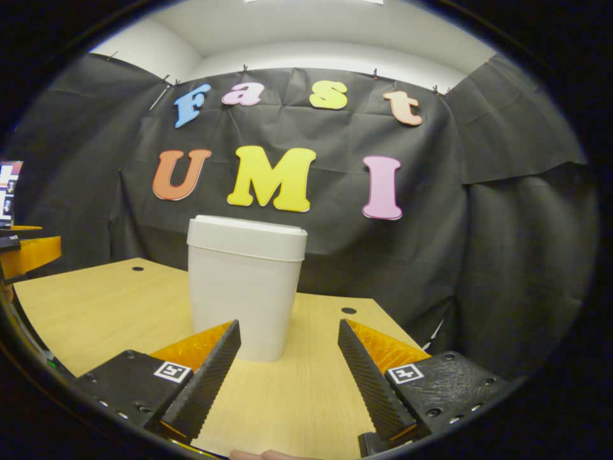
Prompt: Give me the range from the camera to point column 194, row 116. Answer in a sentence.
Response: The depth is 32.8 inches.

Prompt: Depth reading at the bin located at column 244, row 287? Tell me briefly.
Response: Close to 11.7 inches.

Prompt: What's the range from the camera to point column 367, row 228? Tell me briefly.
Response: 30.9 inches or so.

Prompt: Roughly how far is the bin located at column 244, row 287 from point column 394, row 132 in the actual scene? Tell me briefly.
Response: Best guess: 37.0 inches.

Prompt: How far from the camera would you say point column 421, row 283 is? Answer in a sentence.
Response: The depth is 30.3 inches.

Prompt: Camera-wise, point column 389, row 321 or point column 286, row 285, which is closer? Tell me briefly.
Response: Going with point column 286, row 285.

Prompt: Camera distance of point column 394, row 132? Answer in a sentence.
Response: I'd estimate 31.0 inches.

